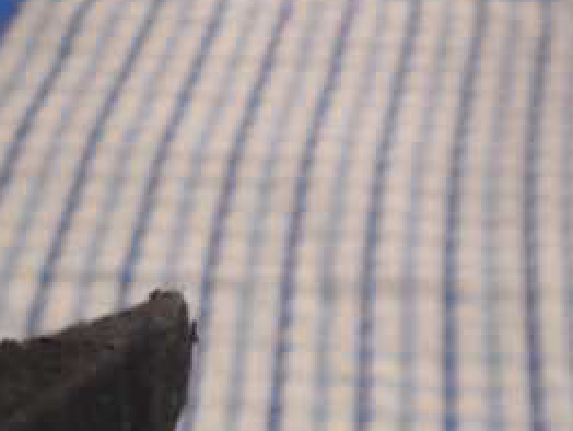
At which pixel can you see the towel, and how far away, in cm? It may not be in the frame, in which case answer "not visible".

(366, 370), 43 cm

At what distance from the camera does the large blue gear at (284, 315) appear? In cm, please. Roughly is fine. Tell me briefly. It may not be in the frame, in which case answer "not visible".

not visible

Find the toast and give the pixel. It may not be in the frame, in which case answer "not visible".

not visible

